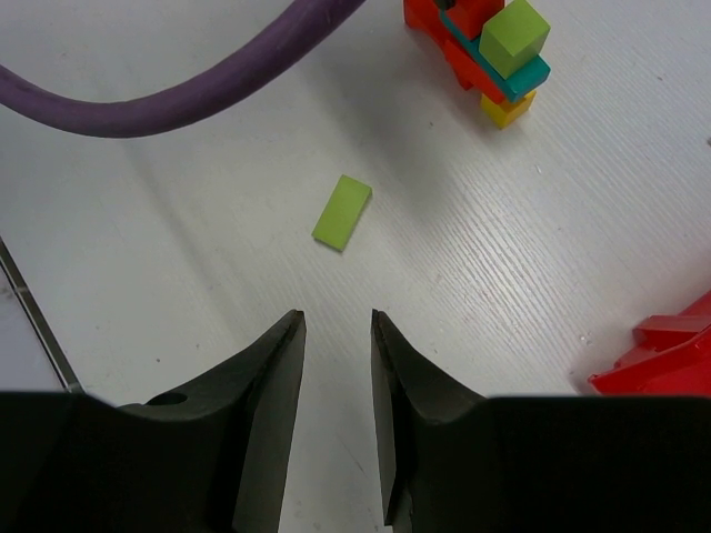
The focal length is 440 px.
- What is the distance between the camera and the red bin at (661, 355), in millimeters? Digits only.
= 224
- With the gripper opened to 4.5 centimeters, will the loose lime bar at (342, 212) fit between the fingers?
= Yes.
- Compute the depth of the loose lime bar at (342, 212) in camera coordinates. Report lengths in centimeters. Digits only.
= 31.5
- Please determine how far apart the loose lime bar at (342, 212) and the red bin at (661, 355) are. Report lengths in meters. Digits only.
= 0.210
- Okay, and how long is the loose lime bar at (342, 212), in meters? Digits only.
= 0.052
